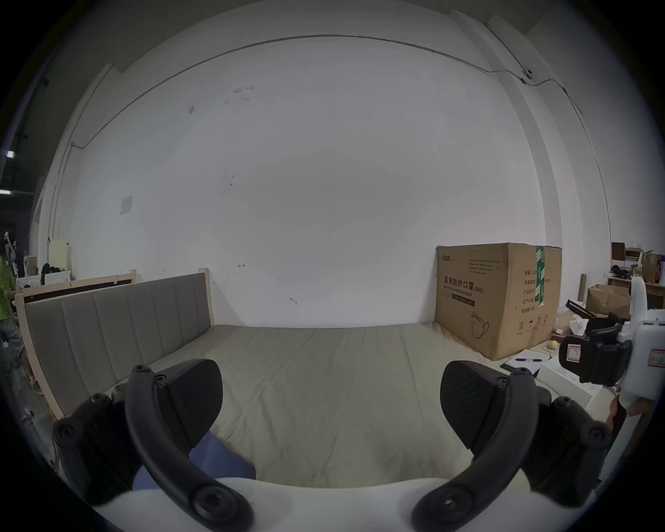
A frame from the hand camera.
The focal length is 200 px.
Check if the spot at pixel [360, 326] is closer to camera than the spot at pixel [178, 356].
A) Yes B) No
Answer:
B
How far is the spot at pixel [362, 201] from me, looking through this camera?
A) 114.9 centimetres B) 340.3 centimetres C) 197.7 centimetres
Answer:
A
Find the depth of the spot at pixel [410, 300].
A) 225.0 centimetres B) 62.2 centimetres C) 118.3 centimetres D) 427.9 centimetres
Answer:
C
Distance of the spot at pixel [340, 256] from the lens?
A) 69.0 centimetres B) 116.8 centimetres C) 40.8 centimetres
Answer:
B
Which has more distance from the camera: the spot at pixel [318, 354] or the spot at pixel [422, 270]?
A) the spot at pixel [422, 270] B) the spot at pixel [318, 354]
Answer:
A
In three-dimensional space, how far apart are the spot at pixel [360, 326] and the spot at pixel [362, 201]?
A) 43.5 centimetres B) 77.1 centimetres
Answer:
B
